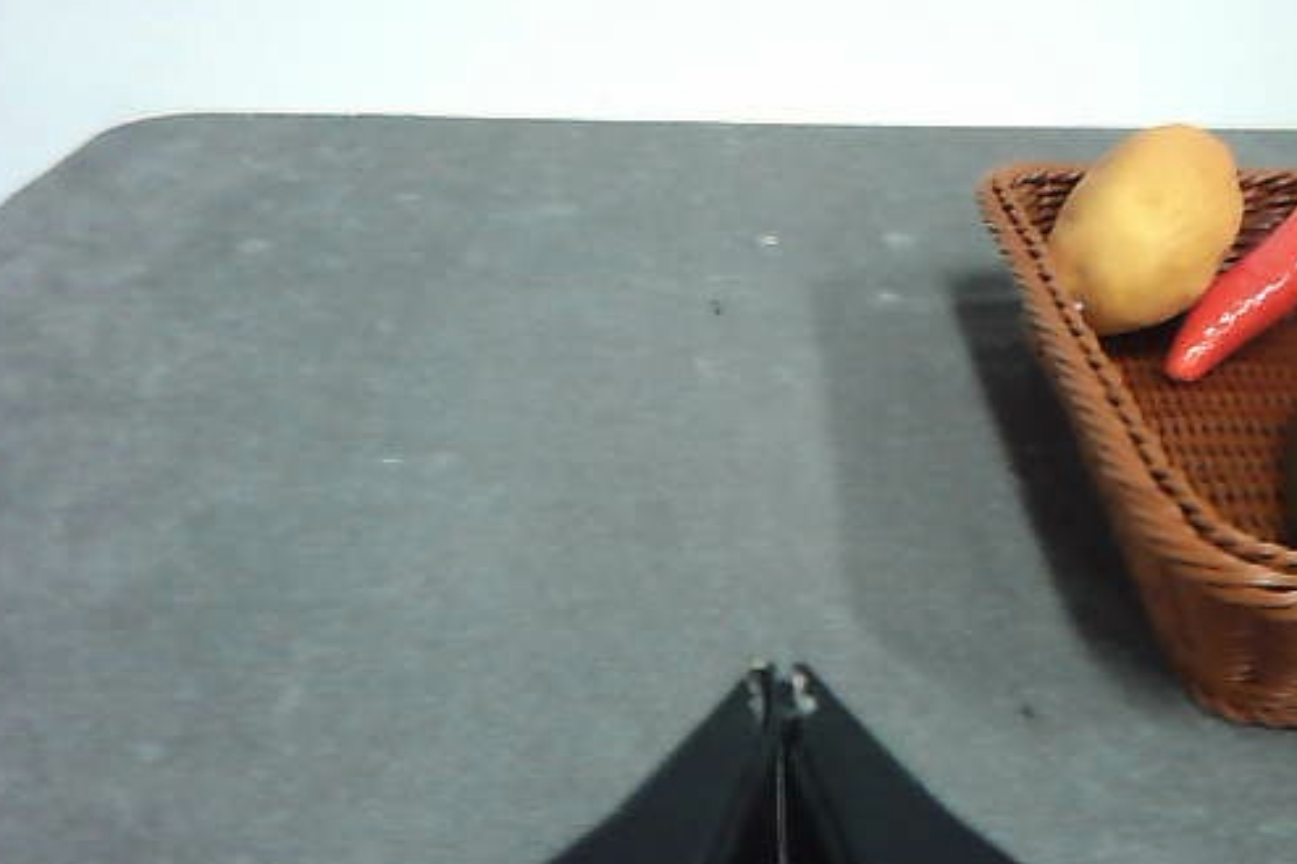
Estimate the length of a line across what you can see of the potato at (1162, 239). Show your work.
True size ≈ 6.1 cm
Endpoints: (1091, 168), (1206, 283)
Size in the image = √((1206 - 1091)² + (283 - 168)²) = 163 px
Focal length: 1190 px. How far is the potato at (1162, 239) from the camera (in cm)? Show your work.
Depth = focal length · true size / size in the image = 1190 · 6.1 / 163 = 44.5 cm
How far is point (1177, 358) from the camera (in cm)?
43.8
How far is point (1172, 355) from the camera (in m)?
0.44
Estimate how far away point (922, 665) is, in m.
0.32
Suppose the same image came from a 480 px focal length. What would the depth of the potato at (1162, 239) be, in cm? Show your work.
Depth = focal length · true size / size in the image = 480 · 6.1 / 163 = 18.0 cm
